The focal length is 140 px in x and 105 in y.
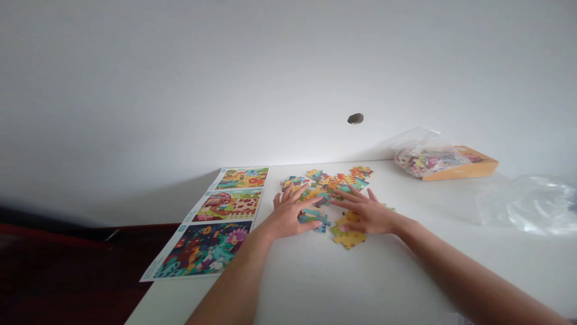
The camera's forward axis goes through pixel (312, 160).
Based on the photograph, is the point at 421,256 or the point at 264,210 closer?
the point at 421,256

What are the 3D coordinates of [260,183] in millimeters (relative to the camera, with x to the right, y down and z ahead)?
(-169, 97, 453)

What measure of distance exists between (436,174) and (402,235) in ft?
0.97

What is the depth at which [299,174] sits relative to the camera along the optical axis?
0.47m

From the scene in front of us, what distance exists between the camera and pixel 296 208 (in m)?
0.30

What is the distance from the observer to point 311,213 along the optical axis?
0.35 m

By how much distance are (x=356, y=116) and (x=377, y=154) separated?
0.20 m

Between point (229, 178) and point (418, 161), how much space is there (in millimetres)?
594

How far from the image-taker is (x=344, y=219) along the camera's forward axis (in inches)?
13.14

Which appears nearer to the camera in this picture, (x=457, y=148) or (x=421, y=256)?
(x=421, y=256)

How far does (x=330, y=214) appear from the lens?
0.35 metres

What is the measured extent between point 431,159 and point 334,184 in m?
0.29

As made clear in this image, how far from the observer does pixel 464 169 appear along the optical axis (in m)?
0.41

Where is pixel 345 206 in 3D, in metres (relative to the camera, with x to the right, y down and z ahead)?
(0.077, 0.141, 0.326)

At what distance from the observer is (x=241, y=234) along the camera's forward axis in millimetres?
314

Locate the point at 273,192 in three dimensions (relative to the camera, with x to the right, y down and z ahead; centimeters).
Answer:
(-11.6, 12.6, 41.0)

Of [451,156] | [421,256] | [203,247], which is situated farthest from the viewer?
[451,156]

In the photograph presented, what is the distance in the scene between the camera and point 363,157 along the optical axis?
0.54 meters

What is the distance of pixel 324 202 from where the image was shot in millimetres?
377

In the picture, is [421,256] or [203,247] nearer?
[421,256]

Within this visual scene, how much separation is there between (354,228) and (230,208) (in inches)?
12.48

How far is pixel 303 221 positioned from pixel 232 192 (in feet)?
0.81

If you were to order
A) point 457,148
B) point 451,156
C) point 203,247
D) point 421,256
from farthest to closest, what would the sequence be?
point 457,148, point 451,156, point 203,247, point 421,256
